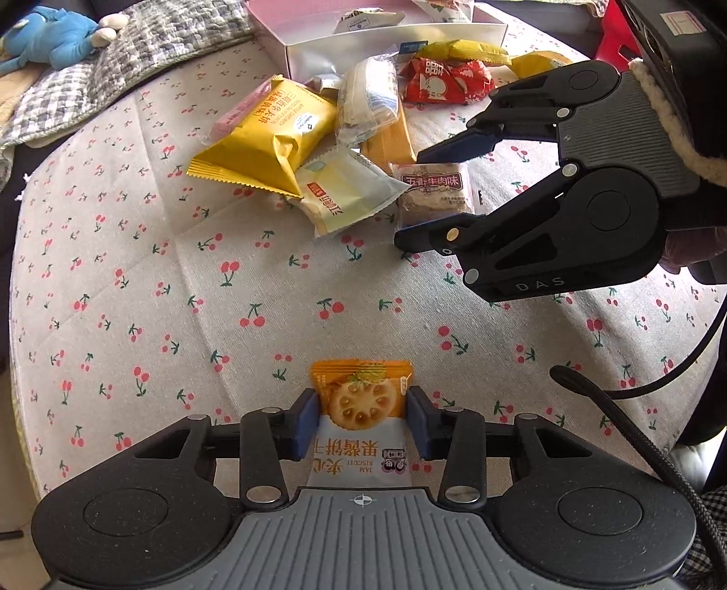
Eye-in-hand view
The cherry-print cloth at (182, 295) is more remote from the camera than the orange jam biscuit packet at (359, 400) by 4.4 cm.
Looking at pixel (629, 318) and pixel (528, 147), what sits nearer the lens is pixel (629, 318).
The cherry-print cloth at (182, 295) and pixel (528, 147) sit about 27.2 cm from each other.
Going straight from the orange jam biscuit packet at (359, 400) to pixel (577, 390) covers 12.3 cm.
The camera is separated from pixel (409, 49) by 25.5 cm.
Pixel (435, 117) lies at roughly 23.1 cm from the camera.
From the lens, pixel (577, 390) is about 16.0 cm away.
